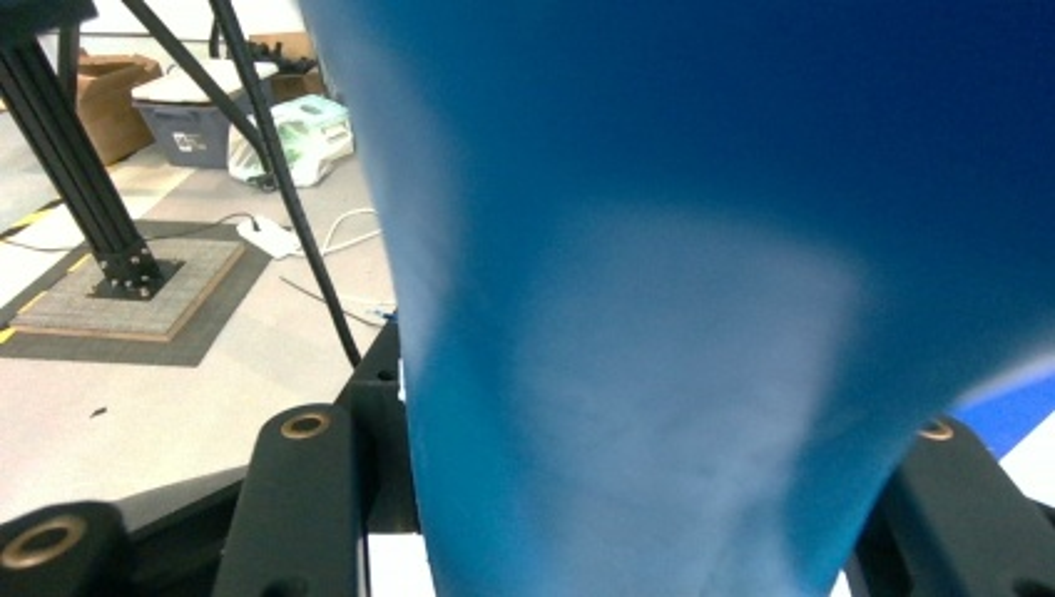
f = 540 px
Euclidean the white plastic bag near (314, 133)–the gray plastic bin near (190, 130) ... 501 mm
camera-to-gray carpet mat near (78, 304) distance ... 1435 mm
